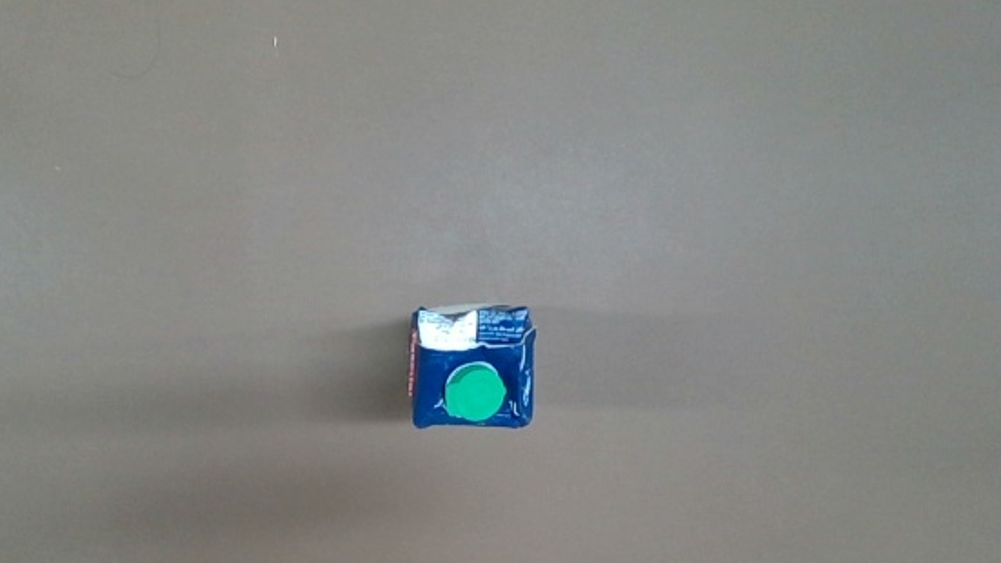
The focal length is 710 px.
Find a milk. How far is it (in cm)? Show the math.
Position in the image: (475, 367)
Edges: (411, 365), (533, 365)
Size in the image = 533 - 411 = 122 px
True size ≈ 7.0 cm
Distance from the camera = focal length · true size / size in the image = 710 · 7.0 / 122 = 40.7 cm
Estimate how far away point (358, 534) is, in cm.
61.5
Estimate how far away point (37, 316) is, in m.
0.59
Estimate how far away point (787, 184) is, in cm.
57.5
